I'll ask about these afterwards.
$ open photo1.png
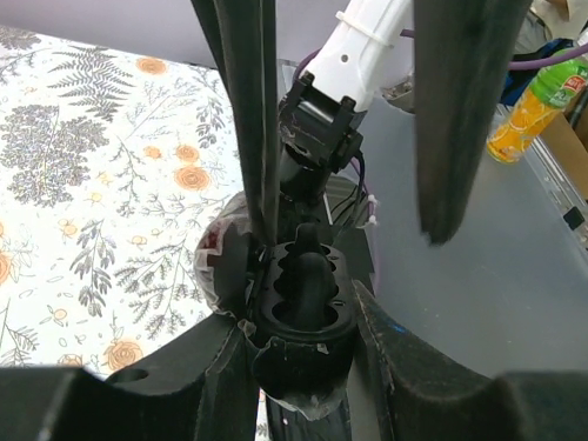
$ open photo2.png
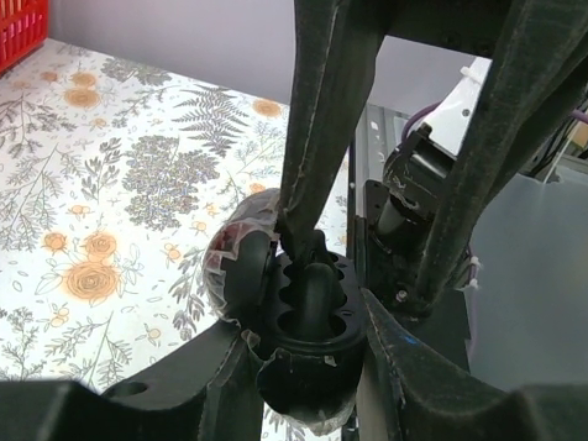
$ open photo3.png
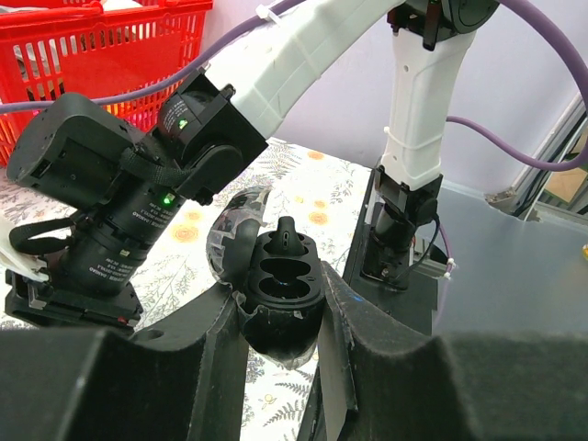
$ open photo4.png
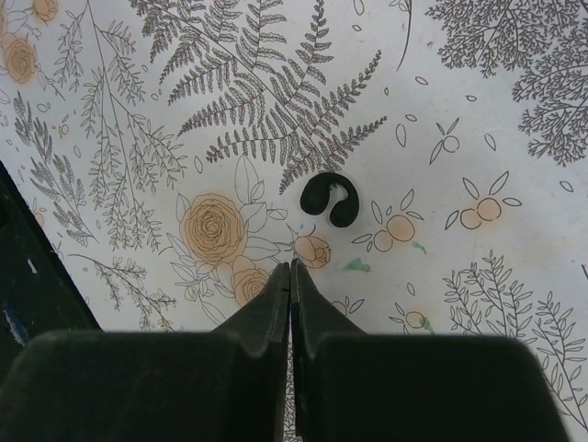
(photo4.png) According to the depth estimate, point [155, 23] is 0.193 m from the camera.
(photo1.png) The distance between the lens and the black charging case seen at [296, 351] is 0.094 m.
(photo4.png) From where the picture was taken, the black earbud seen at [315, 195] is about 0.162 m away.
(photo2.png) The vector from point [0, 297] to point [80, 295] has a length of 0.060 m.
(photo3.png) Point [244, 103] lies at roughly 0.260 m from the camera.
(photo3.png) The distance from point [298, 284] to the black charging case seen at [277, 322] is 0.018 m.
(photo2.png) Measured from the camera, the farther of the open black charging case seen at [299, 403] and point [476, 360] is point [476, 360].
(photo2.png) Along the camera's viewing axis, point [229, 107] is 0.673 m out.
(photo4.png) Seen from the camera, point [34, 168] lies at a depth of 0.239 m.
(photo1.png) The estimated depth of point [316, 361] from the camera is 0.095 m.
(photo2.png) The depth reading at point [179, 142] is 0.597 m.
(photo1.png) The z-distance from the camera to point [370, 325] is 0.101 m.
